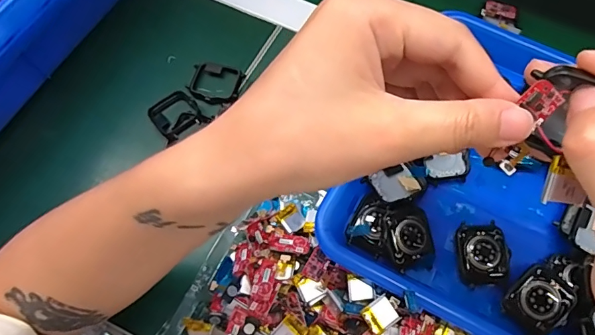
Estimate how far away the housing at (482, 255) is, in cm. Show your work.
Endpoints: (482, 224), (482, 286)
Actual size ≈ 4.5 cm
Size in the image = 286 − 224 = 62 px
Focal length ≈ 440 px
Depth = focal length × actual size ÷ size in the image = 440 × 4.5 ÷ 62 = 31.9 cm
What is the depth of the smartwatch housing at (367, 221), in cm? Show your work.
Endpoints: (385, 202), (360, 249)
Actual size ≈ 3.9 cm
Size in the image = √((385 − 360)² + (249 − 202)²) = 53 px
Depth = focal length × actual size ÷ size in the image = 440 × 3.9 ÷ 53 = 32.4 cm
